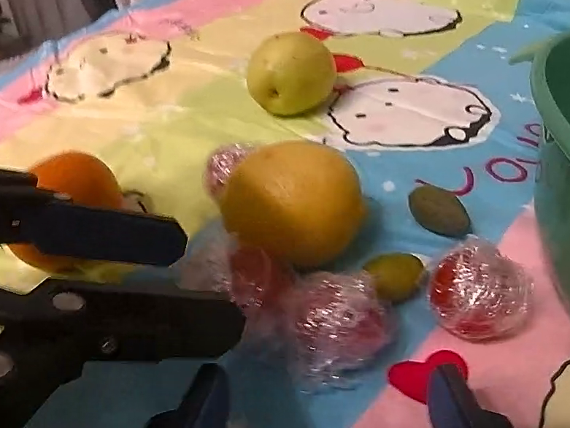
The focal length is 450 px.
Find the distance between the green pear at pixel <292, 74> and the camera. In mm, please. About 253 millimeters
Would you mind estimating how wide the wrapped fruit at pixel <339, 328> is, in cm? About 3.3 centimeters
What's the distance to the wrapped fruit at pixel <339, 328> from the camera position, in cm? About 13.7 centimeters
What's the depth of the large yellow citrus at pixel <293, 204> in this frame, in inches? About 6.4 inches
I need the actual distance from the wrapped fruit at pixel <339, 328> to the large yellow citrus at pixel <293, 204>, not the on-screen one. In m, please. About 0.051 meters
